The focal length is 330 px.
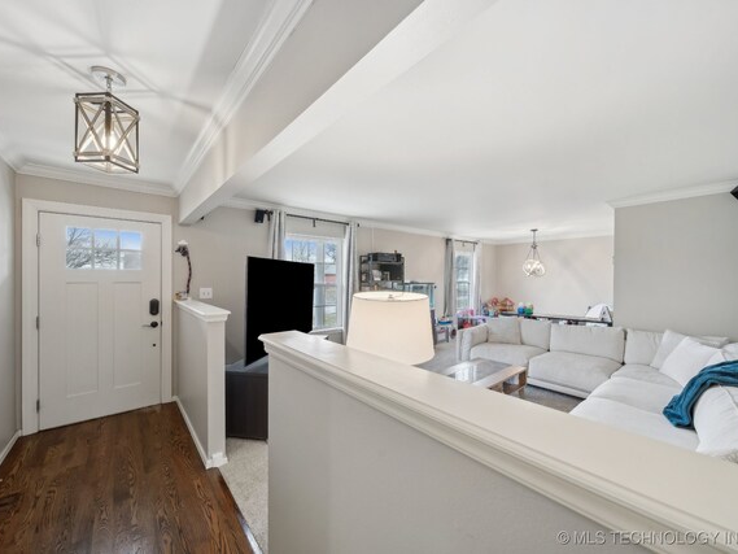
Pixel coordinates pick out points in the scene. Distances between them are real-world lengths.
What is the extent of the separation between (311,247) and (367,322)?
362 centimetres

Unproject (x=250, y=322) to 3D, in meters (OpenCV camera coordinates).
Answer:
(-0.98, 0.38, 2.80)

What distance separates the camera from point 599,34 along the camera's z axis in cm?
127

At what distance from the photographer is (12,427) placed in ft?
9.14

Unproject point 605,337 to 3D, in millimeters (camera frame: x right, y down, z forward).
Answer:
(2855, 736, 3921)

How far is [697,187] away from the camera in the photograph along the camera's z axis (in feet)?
11.1

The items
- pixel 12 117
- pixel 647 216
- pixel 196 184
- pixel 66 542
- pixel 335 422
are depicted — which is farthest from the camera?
pixel 647 216

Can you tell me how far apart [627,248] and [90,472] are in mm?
5695

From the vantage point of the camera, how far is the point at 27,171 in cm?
293

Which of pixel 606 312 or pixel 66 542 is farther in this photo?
pixel 606 312

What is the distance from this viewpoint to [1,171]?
2590 millimetres

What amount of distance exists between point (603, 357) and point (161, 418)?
4831mm

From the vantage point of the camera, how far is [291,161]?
2.79m

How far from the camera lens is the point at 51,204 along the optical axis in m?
3.01

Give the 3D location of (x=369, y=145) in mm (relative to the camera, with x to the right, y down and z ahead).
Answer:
(4, -960, 2425)

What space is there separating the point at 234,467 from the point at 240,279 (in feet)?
7.24

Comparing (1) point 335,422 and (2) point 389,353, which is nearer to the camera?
(1) point 335,422

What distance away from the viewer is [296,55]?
126cm

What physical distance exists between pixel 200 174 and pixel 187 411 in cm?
214

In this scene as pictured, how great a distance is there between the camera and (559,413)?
2.07 ft

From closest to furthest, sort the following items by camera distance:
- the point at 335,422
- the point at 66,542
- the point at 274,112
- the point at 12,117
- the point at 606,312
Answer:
the point at 335,422
the point at 274,112
the point at 66,542
the point at 12,117
the point at 606,312

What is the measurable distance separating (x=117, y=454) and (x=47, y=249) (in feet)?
6.21
